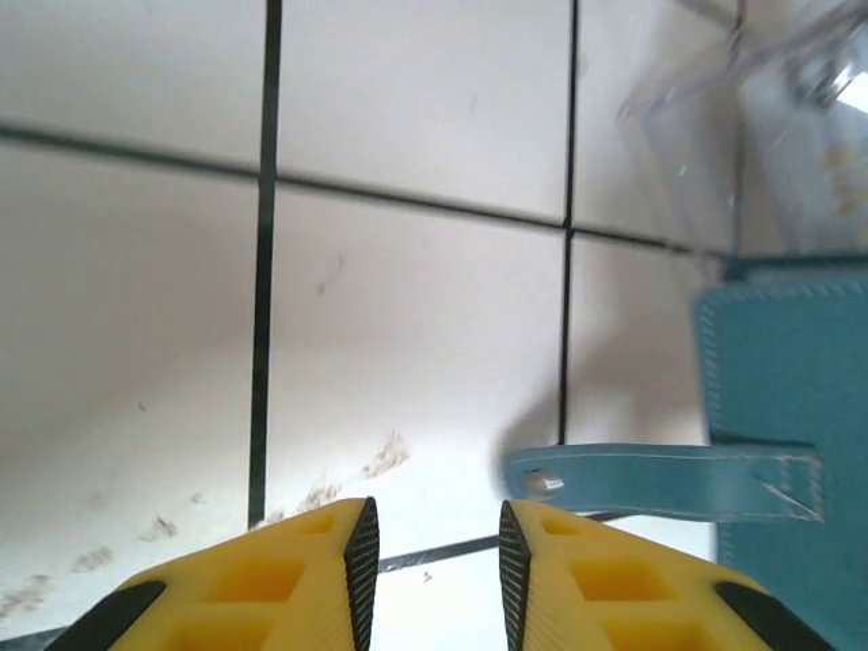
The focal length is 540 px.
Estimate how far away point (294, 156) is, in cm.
13.2
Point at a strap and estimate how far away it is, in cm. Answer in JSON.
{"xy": [665, 482], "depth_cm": 15.2}
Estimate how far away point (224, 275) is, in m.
0.124
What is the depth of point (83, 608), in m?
0.110
